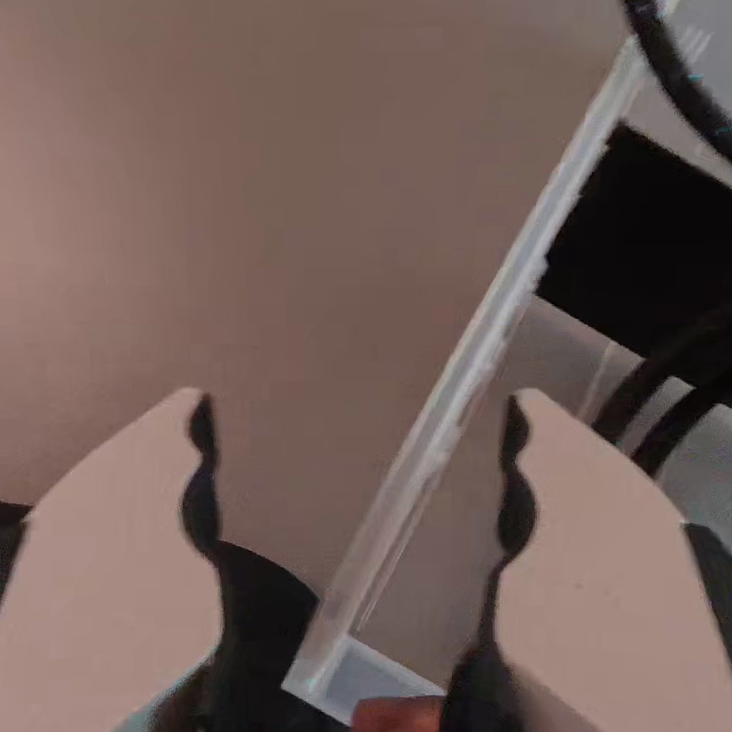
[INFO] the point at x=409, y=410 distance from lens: 8 inches.
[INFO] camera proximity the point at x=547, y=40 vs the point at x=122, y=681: The point at x=122, y=681.
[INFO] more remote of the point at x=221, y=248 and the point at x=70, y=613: The point at x=221, y=248.
